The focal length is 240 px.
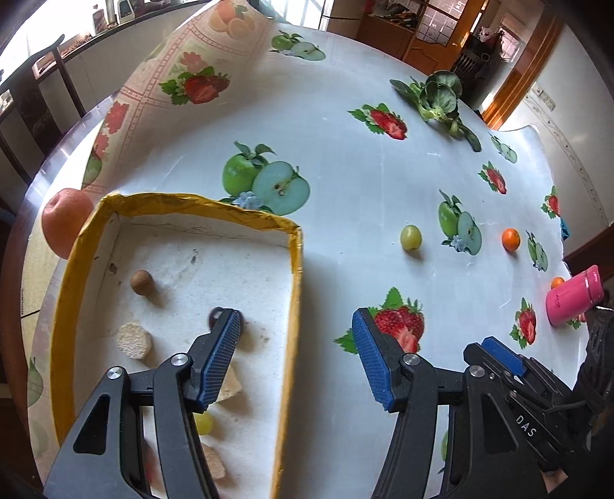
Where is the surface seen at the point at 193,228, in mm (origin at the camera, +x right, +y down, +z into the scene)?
(-91, -22, 197)

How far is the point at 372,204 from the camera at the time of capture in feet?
0.782

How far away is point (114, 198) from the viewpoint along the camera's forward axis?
15.6cm

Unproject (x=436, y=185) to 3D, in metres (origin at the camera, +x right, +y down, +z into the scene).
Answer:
(0.183, -0.087, 0.260)

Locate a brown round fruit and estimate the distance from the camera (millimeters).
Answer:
[141,282], 160 millimeters

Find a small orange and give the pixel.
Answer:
(510, 239)

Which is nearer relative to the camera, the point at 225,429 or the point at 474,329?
the point at 225,429

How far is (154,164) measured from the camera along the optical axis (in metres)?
0.218

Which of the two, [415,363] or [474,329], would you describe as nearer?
[415,363]

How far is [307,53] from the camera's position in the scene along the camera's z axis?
276mm

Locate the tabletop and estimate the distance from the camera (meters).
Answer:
(345,161), 0.244 meters

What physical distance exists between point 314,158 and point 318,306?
0.153 meters

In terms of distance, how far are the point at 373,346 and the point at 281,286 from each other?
0.118 m

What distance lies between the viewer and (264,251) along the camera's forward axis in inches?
8.08

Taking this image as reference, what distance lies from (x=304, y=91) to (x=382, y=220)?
0.636 feet

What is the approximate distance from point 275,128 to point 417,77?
33.5 cm

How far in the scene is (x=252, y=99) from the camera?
9.65 inches

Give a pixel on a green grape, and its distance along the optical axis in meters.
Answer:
(411, 237), 0.217 meters

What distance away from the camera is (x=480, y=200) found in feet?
0.915

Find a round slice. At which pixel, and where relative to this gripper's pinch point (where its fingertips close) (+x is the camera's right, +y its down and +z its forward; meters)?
(134,340), offset (-0.126, 0.034, 0.014)

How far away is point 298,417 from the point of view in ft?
0.512

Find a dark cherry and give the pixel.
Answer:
[215,316]

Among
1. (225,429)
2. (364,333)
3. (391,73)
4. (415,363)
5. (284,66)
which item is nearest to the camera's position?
(415,363)
